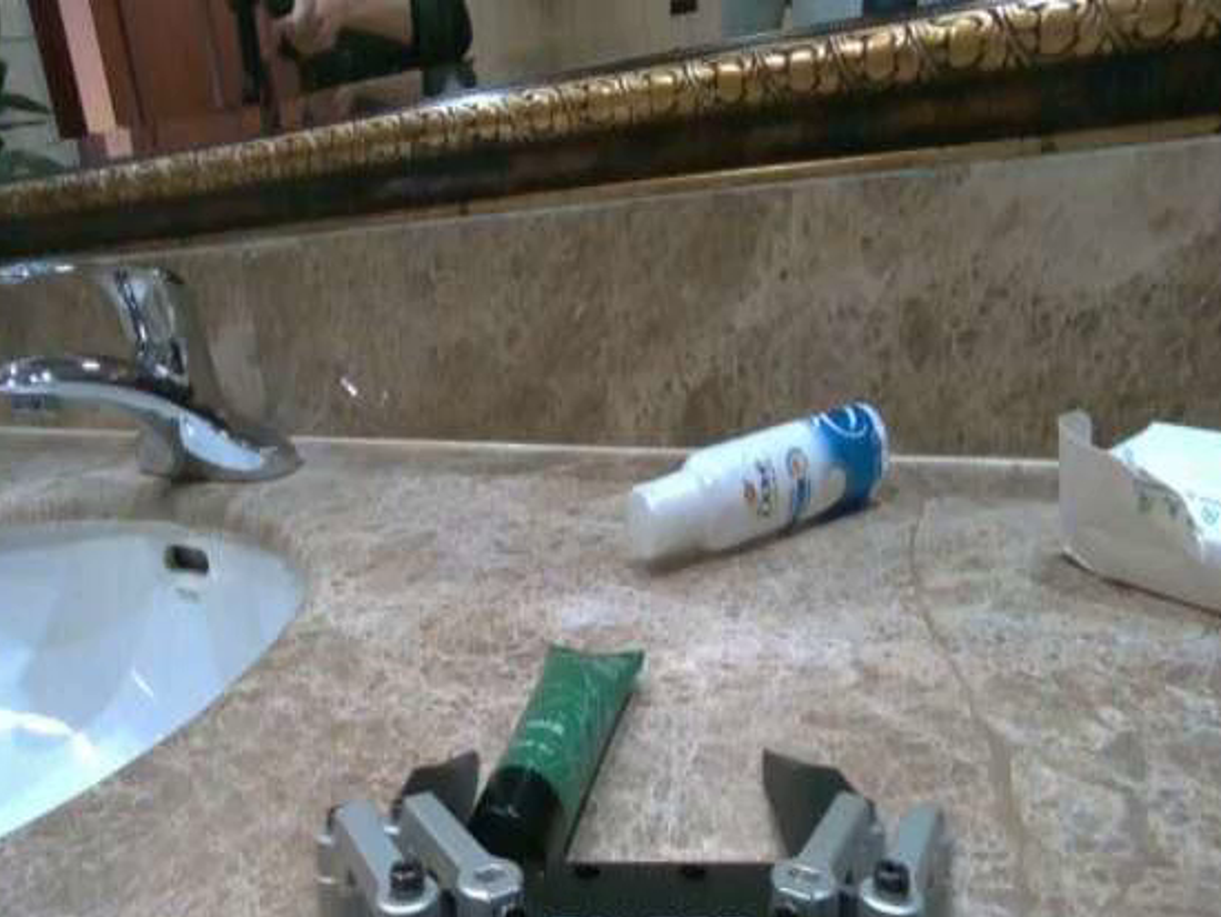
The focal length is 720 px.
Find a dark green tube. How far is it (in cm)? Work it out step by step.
Location: (560, 724)
Endpoints: (516, 729), (600, 765)
Apparent span = sqrt((600 - 516)^2 + (765 - 729)^2) = 91 px
Real span ≈ 2.8 cm
Distance = focal length * real span / apparent span = 720 * 2.8 / 91 = 22.2 cm
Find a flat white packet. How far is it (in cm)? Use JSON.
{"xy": [1188, 520], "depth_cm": 26.3}
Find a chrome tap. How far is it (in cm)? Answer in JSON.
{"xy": [134, 400], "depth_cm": 49.3}
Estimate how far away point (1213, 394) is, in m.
0.361
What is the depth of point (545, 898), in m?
0.136
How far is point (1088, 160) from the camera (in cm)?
36.1
